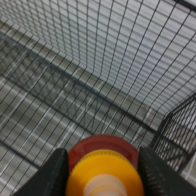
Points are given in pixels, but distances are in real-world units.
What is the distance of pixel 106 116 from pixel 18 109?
14.5cm

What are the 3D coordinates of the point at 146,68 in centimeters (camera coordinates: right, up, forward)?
(6.2, 3.8, 31.6)

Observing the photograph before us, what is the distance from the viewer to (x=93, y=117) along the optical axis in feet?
1.31

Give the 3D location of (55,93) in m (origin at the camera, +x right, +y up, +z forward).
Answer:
(-0.070, 0.007, 0.411)

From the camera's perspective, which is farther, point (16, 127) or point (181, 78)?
point (16, 127)

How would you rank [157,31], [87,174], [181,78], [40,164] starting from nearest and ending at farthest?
[87,174] → [157,31] → [181,78] → [40,164]

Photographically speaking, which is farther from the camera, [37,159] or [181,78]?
[37,159]

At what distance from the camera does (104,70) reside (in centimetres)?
38.8

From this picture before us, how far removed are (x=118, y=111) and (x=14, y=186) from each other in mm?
194

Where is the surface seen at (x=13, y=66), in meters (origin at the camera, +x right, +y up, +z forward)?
(-0.147, 0.054, 0.428)

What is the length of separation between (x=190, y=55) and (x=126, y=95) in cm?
17.4

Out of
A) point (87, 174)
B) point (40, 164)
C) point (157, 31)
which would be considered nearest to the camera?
point (87, 174)

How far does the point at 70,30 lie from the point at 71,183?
0.28 m

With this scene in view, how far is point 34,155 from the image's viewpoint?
377 mm

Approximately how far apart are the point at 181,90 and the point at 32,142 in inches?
9.15

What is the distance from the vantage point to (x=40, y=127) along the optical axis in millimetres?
392

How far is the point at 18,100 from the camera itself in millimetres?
407

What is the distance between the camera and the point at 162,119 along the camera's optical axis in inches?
15.54

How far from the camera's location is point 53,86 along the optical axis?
41.4 centimetres

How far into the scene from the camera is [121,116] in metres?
0.40

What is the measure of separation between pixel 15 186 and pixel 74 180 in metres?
0.31

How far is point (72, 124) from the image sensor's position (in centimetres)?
39.4

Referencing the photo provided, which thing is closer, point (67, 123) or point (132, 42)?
point (132, 42)
